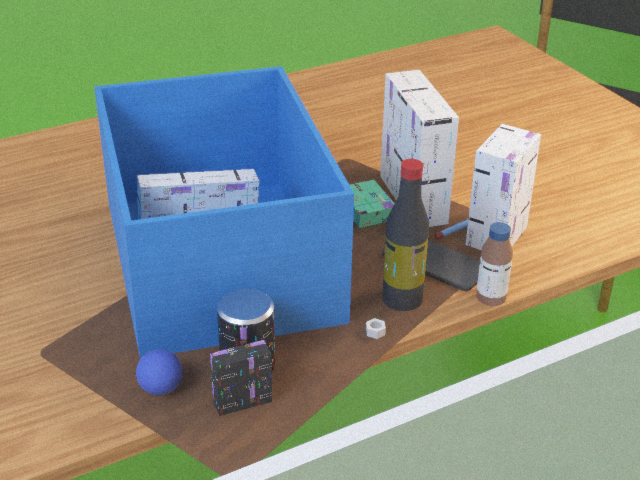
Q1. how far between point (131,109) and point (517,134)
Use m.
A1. 0.61m

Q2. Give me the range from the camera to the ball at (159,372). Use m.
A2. 1.32m

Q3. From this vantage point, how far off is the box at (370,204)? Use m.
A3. 1.69m

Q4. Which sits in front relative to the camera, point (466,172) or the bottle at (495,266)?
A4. The bottle at (495,266)

